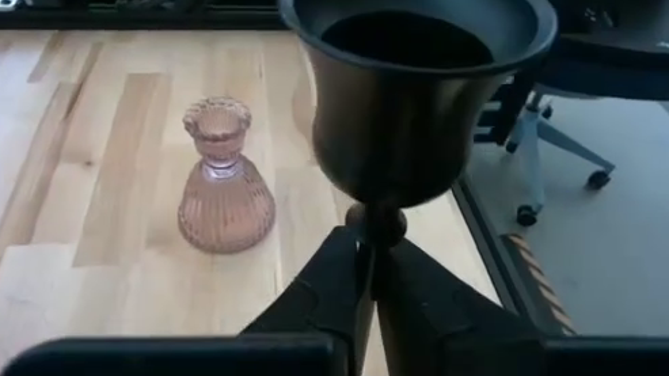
depth at the point at x=466, y=238 = 31.0 cm.
depth to the point at x=50, y=156 = 33.3 cm.
farther from lens, the point at x=569, y=235 or the point at x=475, y=253 = The point at x=569, y=235.
the point at x=517, y=208 range from camera = 156.2 cm.
farther of the point at x=311, y=228 and the point at x=130, y=72 = The point at x=130, y=72.
the point at x=50, y=156 to the point at x=130, y=72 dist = 11.9 cm.
